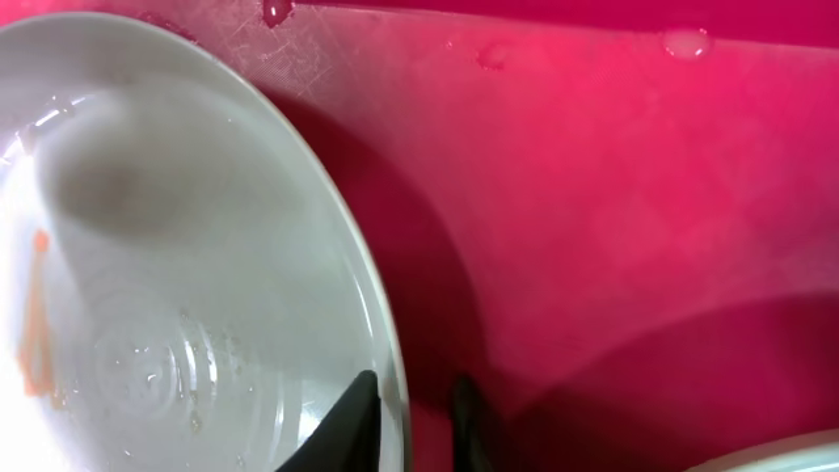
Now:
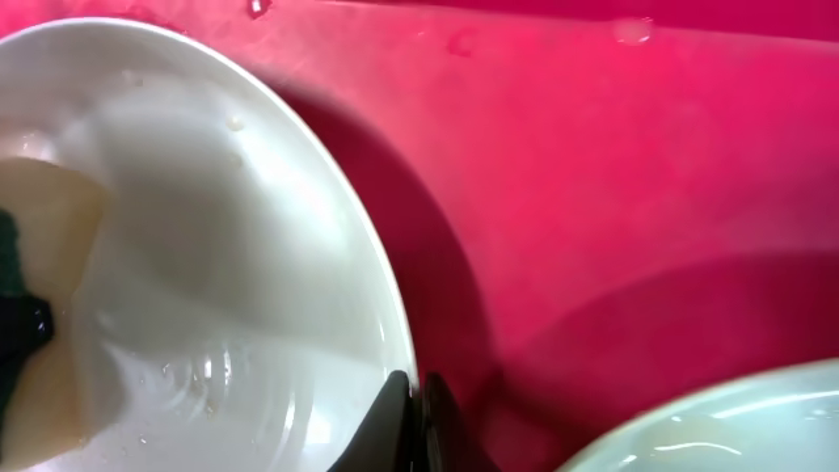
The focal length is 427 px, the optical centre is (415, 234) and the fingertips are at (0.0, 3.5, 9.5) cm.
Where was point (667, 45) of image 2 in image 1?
[728, 58]
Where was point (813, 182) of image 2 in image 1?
out of view
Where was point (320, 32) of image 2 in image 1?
[340, 41]
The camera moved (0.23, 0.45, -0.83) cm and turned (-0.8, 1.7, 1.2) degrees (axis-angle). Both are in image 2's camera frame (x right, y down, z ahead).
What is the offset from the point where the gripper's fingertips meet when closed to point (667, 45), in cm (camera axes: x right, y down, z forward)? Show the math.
In image 1: (728, 58)
Lens distortion: small
Without the rotation = (728, 58) rotated by (0.8, -1.7, -1.2) degrees = (707, 48)
Parallax in x = 707 - 667 = 40 px
Pixels from centre = 707 - 415 = 292 px
Depth = (focal length × move right - pixels from centre × move ahead) / parallax = (427 × 0.23 - 292 × (-0.83)) / 40 = (98.21 - (-242.36)) / 40 = 340.57 / 40 = 8.5 cm
Right of the camera = (x - centre x) × depth / focal length = (667 - 415) × 8.5 / 427 = 5.0 cm
Down from the camera = (y - centre y) × depth / focal length = (45 - 234) × 8.5 / 427 = -3.8 cm
From the fingertips = (right, down, depth) - fingertips = (5.0, -3.8, 8.5) - (0.0, 3.5, 9.5) = (5.0, -7.3, -1.0) cm
Between the fingers? no
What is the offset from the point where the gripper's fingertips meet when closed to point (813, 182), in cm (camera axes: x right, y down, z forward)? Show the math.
In image 1: out of view, so can't triangulate
Depth ≈ 8.4 cm
Right of the camera = (x - centre x) × depth / focal length = (813 - 415) × 8.4 / 427 = 7.8 cm
Down from the camera = (y - centre y) × depth / focal length = (182 - 234) × 8.4 / 427 = -1.0 cm
From the fingertips = (right, down, depth) - fingertips = (7.8, -1.0, 8.4) - (0.0, 3.5, 9.5) = (7.8, -4.5, -1.1) cm
Between the fingers? no
